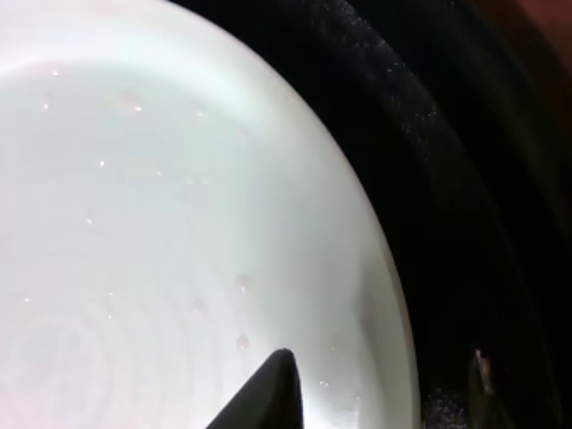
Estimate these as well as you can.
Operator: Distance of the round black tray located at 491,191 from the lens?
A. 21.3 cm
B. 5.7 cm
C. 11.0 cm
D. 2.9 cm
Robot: C
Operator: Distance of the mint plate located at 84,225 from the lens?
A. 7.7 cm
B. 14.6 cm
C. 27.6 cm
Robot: B
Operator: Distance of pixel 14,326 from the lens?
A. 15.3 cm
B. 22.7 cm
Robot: A
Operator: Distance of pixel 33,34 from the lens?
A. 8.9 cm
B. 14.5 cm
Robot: B
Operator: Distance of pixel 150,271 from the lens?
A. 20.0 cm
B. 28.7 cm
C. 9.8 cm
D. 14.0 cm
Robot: D
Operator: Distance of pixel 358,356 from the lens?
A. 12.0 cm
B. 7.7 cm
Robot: A
